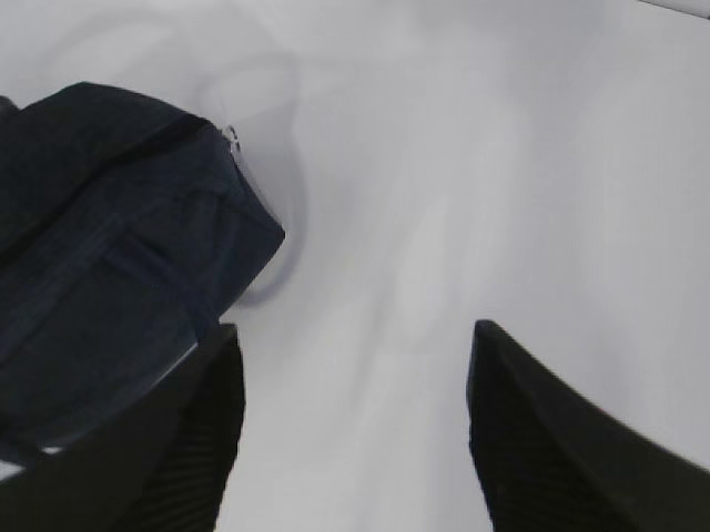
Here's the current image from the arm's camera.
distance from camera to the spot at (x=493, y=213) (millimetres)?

About 441 millimetres

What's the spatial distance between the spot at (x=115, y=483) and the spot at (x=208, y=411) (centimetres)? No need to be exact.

About 3 centimetres

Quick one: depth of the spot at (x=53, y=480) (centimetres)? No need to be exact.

About 7 centimetres

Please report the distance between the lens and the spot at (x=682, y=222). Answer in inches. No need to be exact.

About 17 inches

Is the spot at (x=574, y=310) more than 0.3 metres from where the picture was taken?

Yep

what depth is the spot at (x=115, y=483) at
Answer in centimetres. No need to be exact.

About 6 centimetres

